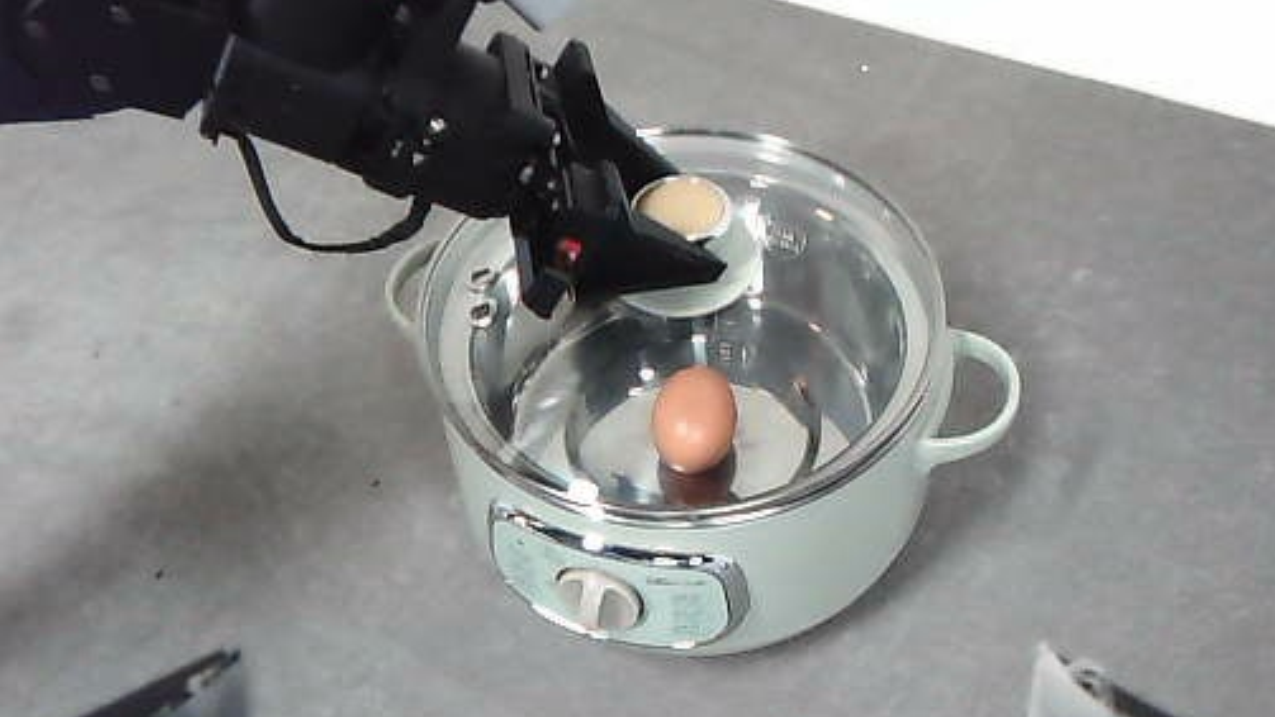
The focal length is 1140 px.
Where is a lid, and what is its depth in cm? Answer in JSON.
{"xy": [850, 312], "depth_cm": 58.2}
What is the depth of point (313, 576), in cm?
61.4
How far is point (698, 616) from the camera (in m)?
0.499
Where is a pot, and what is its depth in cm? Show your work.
Pixel: (850, 540)
Endpoints: (467, 513), (939, 271)
Size in the image = sqrt((939 - 467)**2 + (513 - 271)**2) = 530 px
True size ~ 24.6 cm
Depth = focal length * true size / size in the image = 1140 * 24.6 / 530 = 52.9 cm
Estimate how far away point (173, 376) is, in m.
0.705
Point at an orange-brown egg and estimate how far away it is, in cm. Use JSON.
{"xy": [695, 416], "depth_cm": 55.3}
